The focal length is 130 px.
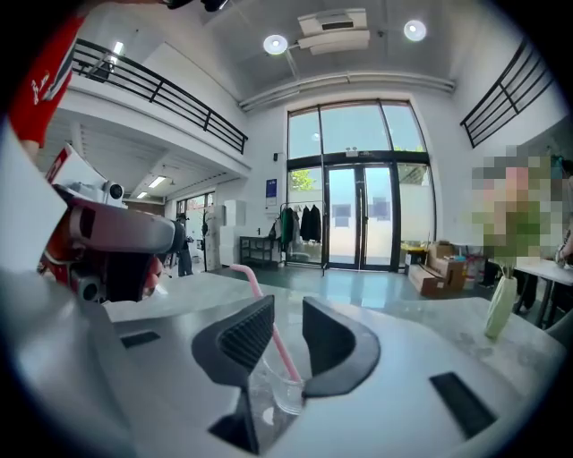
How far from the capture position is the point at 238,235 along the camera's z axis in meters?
3.281

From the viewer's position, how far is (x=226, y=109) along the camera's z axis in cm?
273.5

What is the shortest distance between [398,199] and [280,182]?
2.701 m

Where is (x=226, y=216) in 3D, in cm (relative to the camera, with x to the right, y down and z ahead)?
(-161.4, -34.3, 337.8)

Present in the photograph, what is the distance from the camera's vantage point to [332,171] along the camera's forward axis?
2927 mm

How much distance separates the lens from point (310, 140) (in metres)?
3.073

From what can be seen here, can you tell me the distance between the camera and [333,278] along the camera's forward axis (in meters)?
2.425

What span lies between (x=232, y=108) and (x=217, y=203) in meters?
2.875

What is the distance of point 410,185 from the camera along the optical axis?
2.321m

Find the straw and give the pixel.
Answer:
[252,282]

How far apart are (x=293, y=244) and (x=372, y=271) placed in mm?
1950

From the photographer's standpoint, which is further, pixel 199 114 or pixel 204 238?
pixel 204 238

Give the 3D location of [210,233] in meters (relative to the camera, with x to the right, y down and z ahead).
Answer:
(-2.077, 0.109, 3.346)

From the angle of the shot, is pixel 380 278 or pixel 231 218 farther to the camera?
pixel 231 218

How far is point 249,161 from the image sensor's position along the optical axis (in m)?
3.395

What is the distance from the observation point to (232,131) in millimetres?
3026

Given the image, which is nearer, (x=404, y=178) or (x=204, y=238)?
(x=404, y=178)

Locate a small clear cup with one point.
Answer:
(279, 394)

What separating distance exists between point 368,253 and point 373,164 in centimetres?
201.5

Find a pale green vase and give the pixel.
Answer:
[501,304]
